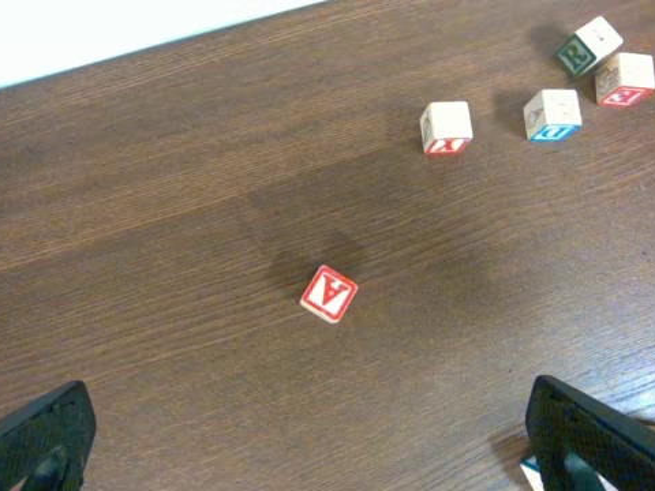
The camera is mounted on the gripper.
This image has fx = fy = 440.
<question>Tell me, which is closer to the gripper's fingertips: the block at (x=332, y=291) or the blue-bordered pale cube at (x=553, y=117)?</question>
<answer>block</answer>
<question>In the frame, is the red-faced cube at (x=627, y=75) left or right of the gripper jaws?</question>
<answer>right</answer>
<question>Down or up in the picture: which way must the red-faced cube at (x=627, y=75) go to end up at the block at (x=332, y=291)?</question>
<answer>down</answer>
